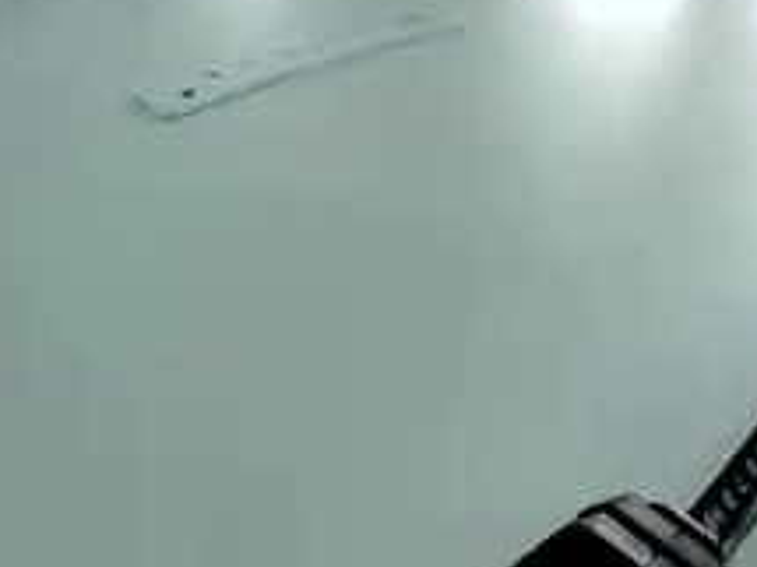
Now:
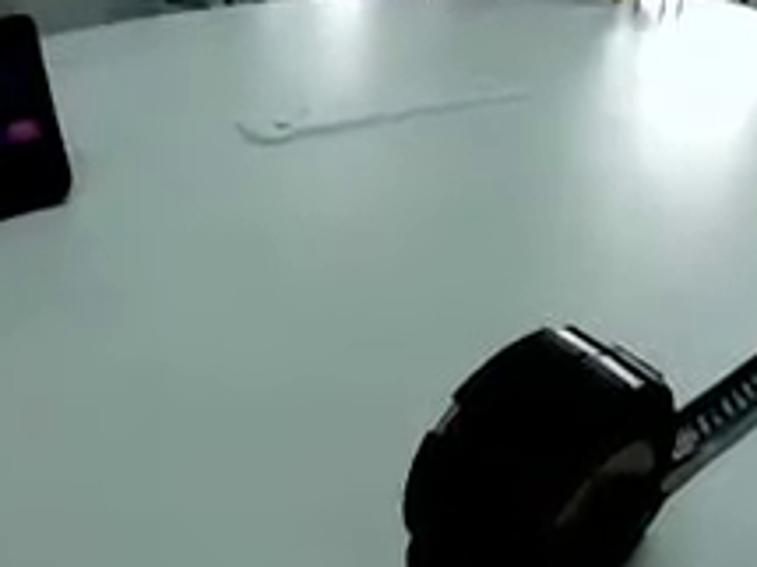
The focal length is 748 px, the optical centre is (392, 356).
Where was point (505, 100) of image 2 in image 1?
[439, 32]
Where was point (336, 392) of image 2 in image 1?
[285, 493]
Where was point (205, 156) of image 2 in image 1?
[100, 143]
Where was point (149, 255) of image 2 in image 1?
[42, 299]
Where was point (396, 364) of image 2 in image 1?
[352, 440]
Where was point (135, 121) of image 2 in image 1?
[19, 101]
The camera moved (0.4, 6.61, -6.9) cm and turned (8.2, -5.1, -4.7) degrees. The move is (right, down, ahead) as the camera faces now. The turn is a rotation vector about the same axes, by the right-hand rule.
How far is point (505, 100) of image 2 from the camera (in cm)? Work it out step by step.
In image 1: (439, 32)
Lens distortion: too large to triangulate
Estimated depth ≈ 70.4 cm
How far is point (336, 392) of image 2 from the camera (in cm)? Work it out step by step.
In image 1: (285, 493)
Lens distortion: small
Without the rotation = (285, 493) rotated by (-8.2, 5.1, 4.7) degrees = (334, 599)
Disparity in y = 599 - 392 = 207 px
Pixels from centre = 599 - 356 = 243 px
Depth = (focal length · move down - pixels from centre · move ahead) / disparity = (748 · 6.61 - 243 · (-6.9)) / 207 = (4944.28 - (-1676.7)) / 207 = 6620.98 / 207 = 32.0 cm
